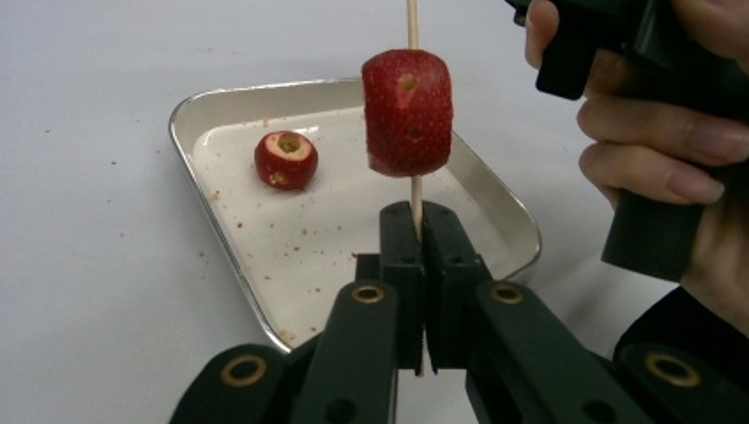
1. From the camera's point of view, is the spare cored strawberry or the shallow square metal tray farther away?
shallow square metal tray
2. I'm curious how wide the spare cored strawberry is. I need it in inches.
1.1
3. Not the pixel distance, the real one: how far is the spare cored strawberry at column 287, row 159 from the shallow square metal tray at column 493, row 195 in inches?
4.6
